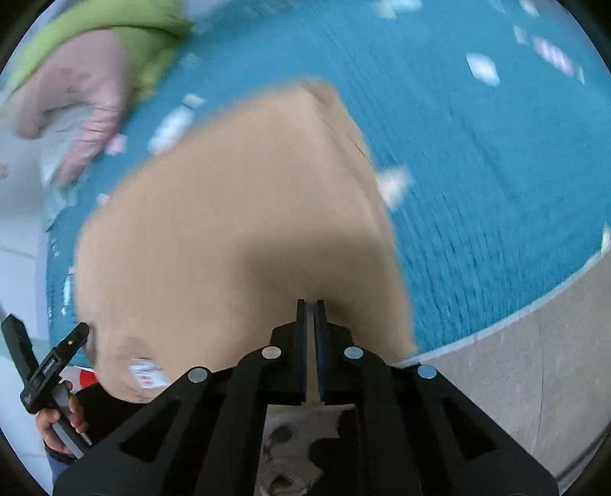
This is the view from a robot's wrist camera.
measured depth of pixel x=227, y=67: 31.0 cm
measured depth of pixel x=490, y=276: 13.0 cm
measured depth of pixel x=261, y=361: 7.4 cm
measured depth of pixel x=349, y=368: 7.2 cm
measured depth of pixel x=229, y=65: 30.8 cm
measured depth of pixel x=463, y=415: 4.5 cm
